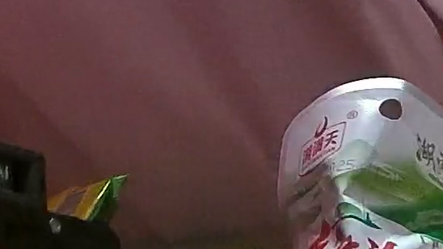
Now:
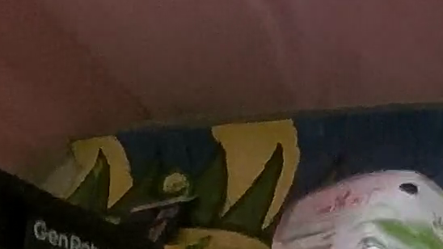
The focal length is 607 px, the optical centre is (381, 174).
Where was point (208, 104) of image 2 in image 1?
[214, 234]
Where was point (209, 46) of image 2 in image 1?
[214, 186]
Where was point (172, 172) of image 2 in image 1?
out of view
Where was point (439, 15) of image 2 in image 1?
hidden
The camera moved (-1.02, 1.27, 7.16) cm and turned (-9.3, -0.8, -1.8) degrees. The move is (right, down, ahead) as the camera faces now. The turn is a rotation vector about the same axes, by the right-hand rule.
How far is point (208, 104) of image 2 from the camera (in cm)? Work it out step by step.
In image 1: (214, 234)
Lens distortion: too large to triangulate
Estimated depth ≈ 35.1 cm
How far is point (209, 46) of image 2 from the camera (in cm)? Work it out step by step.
In image 1: (214, 186)
Lens distortion: too large to triangulate
Estimated depth ≈ 33.3 cm
